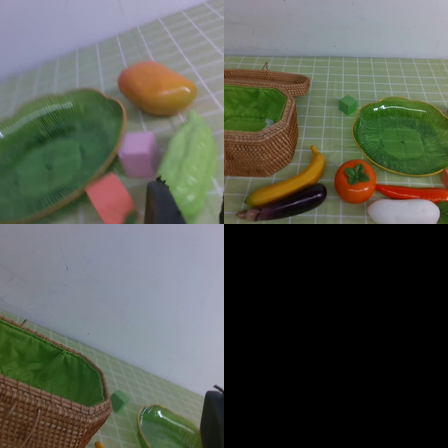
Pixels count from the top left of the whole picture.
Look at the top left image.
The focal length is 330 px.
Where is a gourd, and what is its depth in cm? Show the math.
Location: (190, 163)
Edges: (163, 157), (213, 176)
Size in the image = √((213 - 163)² + (176 - 157)²) = 53 px
Physical size ≈ 4.7 cm
Distance = focal length · physical size / size in the image = 330 · 4.7 / 53 = 29.3 cm
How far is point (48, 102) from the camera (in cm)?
51.9
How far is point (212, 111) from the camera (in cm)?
40.8
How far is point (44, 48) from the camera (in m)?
0.777
